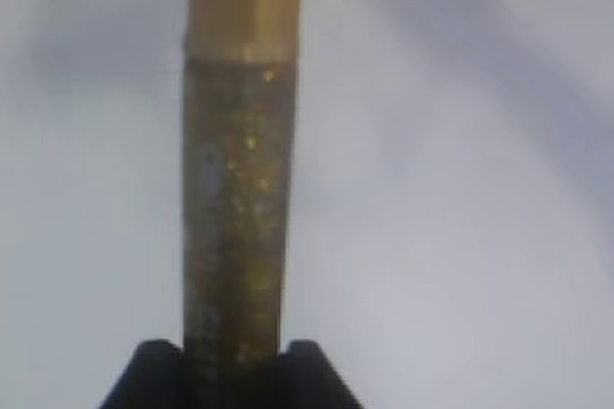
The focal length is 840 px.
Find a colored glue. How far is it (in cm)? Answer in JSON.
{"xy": [242, 137], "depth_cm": 9.8}
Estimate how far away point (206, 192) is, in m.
0.10
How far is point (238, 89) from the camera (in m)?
0.10
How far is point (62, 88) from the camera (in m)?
0.35
